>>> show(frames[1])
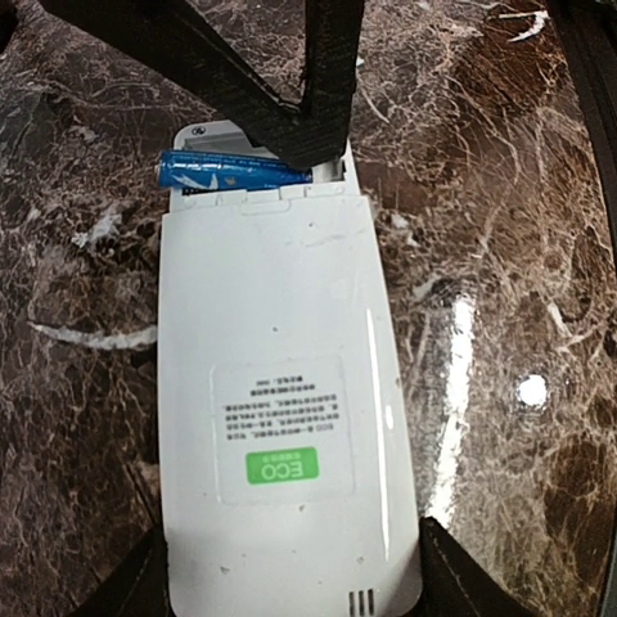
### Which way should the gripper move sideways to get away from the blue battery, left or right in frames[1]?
right

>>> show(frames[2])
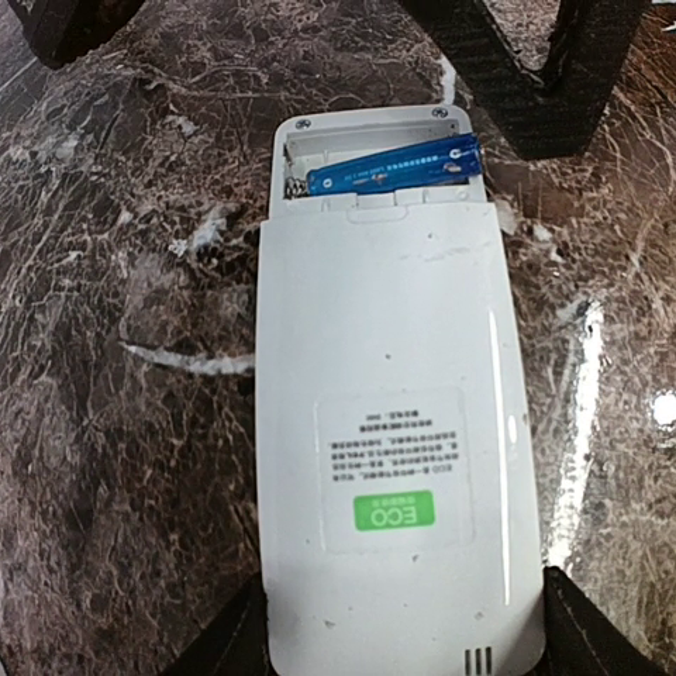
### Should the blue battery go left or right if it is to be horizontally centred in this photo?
left

